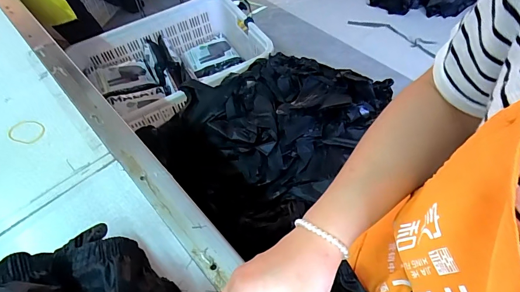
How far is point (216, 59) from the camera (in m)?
1.637
